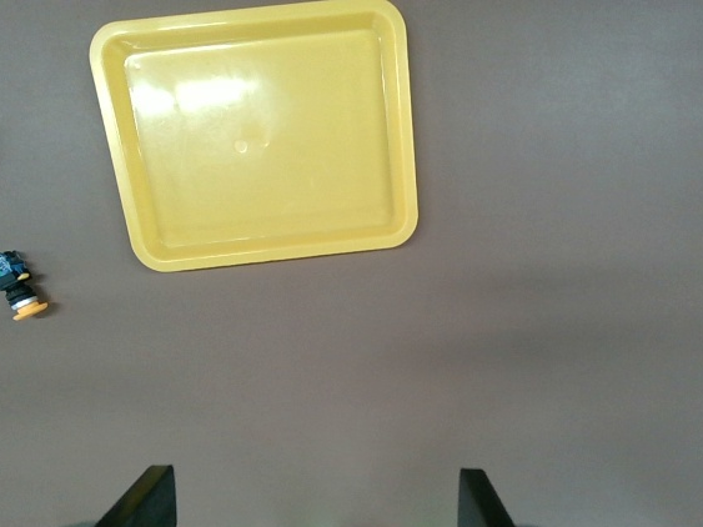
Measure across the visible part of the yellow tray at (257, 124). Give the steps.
Physical size ≈ 33.6 cm
Edges: (111, 150), (410, 119)
Size in the image = √((410 - 111)² + (150 - 119)²) = 301 px
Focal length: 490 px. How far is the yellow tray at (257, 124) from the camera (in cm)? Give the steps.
Distance from the camera = focal length · physical size / size in the image = 490 · 33.6 / 301 = 54.7 cm
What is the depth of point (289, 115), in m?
0.553
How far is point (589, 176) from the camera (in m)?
0.586
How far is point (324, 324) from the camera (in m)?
0.620
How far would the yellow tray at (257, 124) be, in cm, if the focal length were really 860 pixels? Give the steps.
Distance from the camera = focal length · physical size / size in the image = 860 · 33.6 / 301 = 96.0 cm
